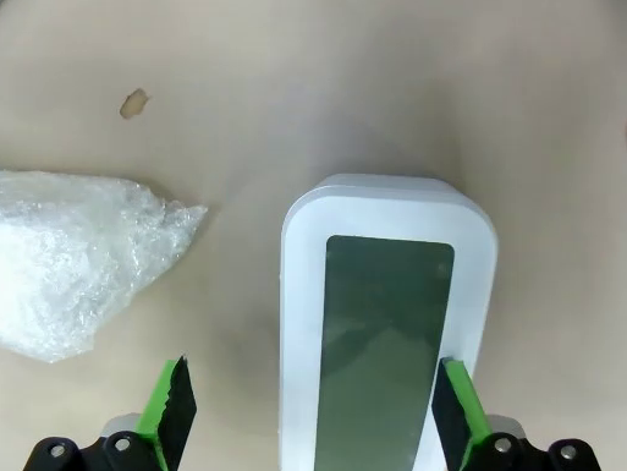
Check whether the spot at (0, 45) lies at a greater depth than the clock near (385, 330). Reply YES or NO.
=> YES
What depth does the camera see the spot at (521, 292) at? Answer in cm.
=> approximately 18.0 centimetres
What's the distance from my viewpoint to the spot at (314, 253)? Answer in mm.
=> approximately 138 millimetres
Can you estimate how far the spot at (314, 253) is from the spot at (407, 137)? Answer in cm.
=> approximately 6.5 centimetres
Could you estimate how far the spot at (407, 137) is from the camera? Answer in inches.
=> approximately 6.6 inches
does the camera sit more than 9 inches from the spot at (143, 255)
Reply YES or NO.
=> NO
